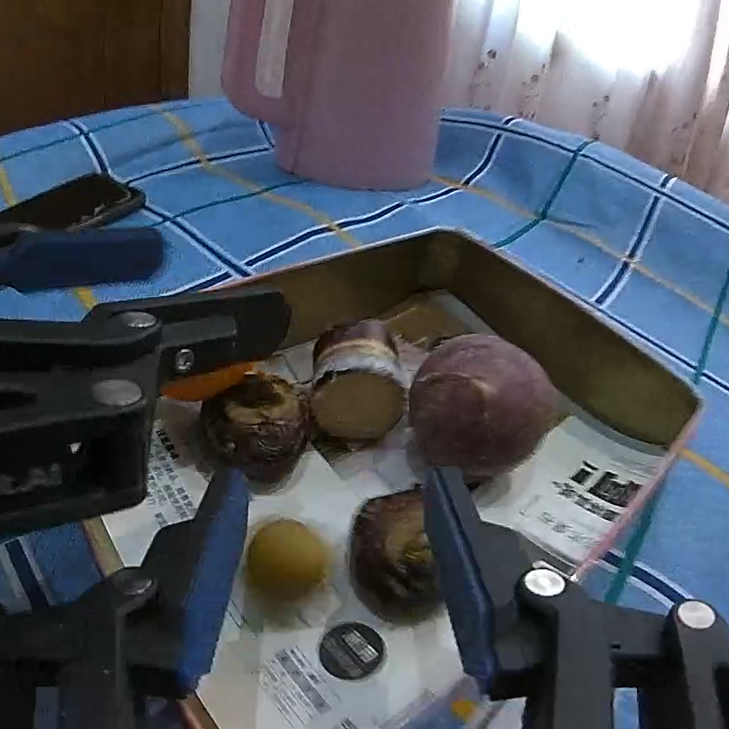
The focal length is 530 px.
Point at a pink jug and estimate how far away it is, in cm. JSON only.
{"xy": [349, 49], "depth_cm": 34.2}
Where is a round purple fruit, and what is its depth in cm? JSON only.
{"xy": [482, 410], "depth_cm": 15.6}
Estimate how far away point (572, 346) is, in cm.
21.1
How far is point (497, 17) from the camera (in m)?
0.87
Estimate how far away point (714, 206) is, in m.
0.33
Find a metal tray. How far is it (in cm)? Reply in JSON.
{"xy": [628, 363], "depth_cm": 18.9}
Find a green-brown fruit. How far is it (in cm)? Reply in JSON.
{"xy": [288, 557], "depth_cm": 13.6}
